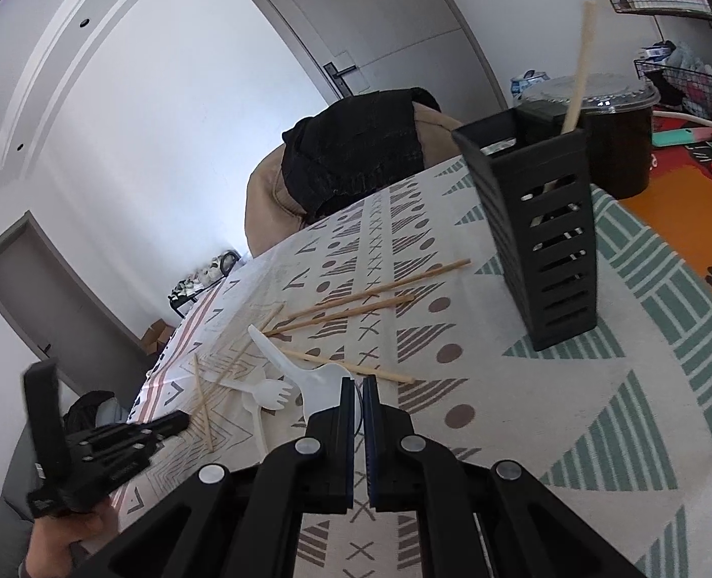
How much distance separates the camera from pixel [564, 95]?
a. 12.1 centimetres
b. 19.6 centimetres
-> b. 19.6 centimetres
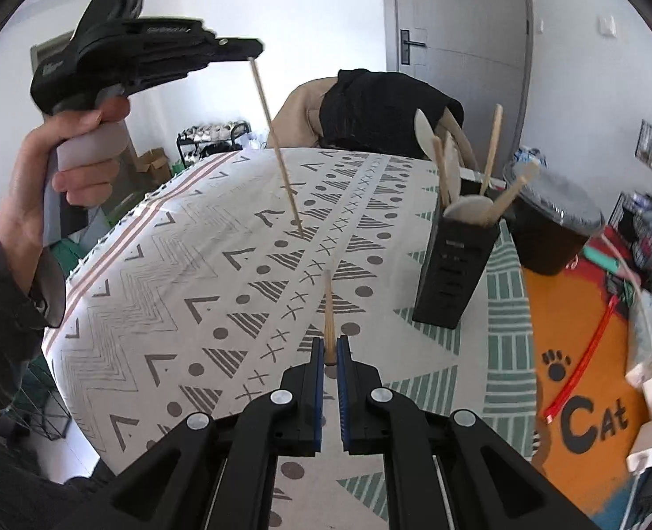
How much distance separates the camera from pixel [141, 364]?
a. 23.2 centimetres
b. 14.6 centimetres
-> a. 23.2 centimetres
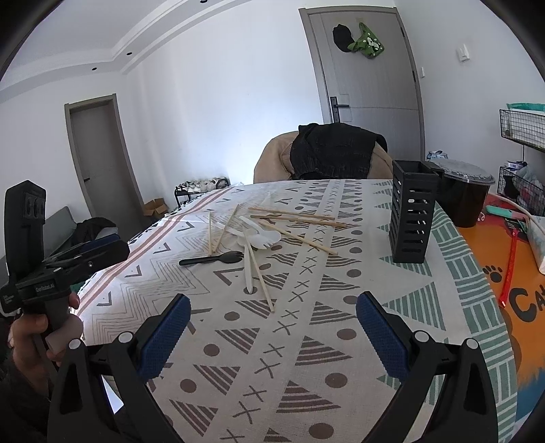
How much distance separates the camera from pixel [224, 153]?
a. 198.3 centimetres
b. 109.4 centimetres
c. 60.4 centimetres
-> a. 198.3 centimetres
